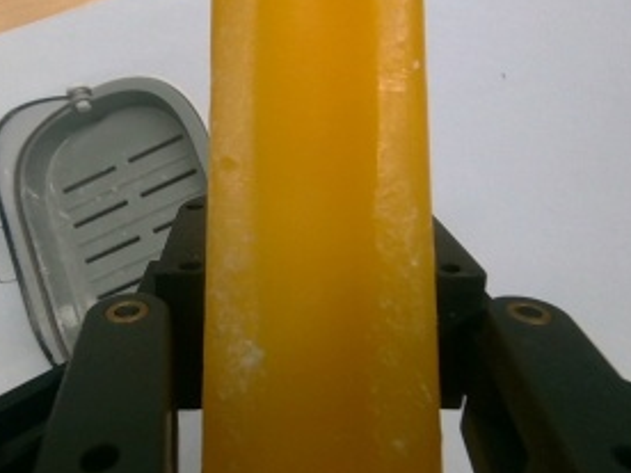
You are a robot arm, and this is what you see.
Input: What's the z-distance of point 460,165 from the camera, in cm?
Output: 27.0 cm.
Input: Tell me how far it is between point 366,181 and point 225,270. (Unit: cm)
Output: 2.5 cm.
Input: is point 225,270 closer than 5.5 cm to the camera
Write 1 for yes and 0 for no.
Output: 0
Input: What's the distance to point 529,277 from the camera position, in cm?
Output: 26.0 cm.
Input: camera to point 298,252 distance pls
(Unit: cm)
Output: 7.3 cm.
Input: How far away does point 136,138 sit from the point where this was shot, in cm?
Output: 20.4 cm.
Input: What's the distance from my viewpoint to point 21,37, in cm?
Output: 24.5 cm.
